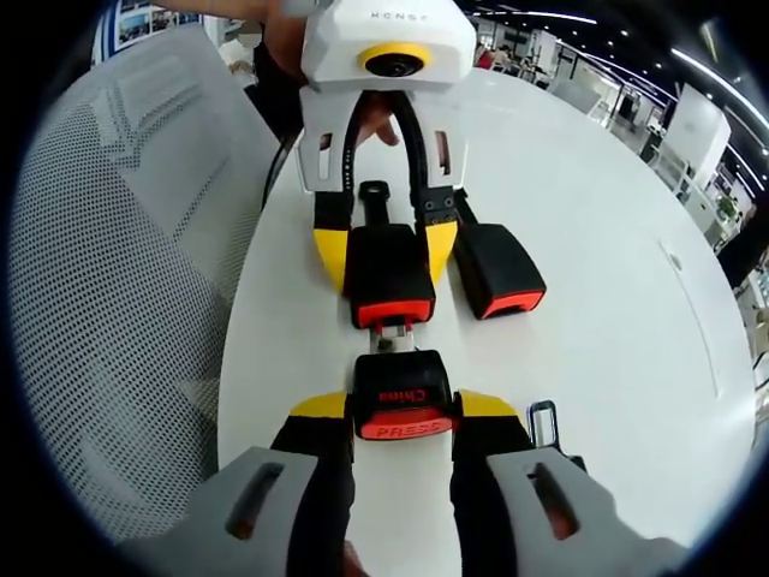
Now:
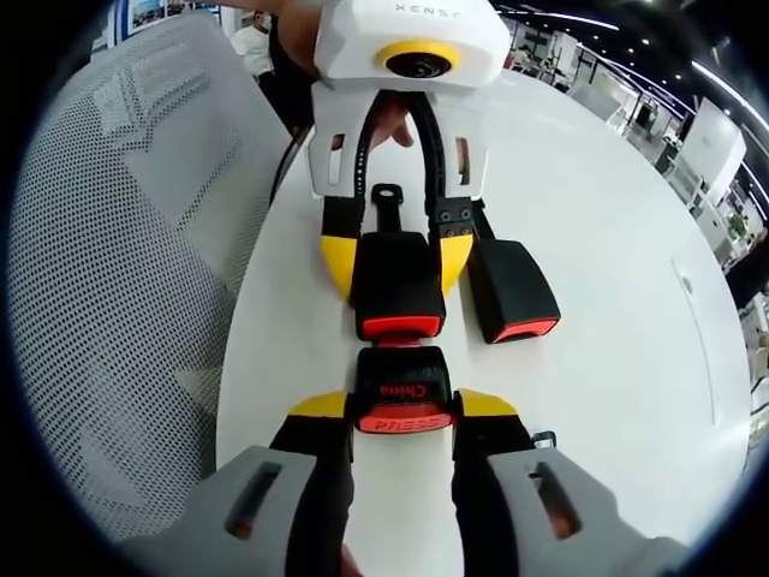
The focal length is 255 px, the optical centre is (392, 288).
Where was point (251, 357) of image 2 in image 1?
[251, 350]
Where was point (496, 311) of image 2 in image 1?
[483, 286]
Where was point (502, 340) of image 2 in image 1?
[491, 316]
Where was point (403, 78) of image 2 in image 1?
[382, 78]
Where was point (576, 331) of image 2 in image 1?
[564, 306]
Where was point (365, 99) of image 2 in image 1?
[350, 99]
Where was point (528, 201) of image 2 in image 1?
[509, 190]
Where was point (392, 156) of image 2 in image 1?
[376, 158]
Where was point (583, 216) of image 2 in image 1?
[565, 201]
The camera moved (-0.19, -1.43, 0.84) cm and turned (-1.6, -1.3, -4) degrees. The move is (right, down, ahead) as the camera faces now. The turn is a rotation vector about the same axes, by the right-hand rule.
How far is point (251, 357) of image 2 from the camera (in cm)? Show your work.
Match in image 1: (251, 350)
Lens distortion: too large to triangulate
Depth by eye ≈ 14.2 cm
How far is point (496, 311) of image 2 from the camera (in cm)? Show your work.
Match in image 1: (483, 286)
Lens distortion: small
Without the rotation = (483, 286) rotated by (1.6, 1.3, 4) degrees = (490, 285)
Parallax in y = 285 − 311 = -26 px
Pixels from centre = 285 − 288 = -3 px
Depth = (focal length × move down − pixels from centre × move ahead) / parallax = (255 × (-1.43) − (-3) × 0.84) / (-26) = (-364.65 − (-2.52)) / (-26) = -362.13 / (-26) = 13.9 cm
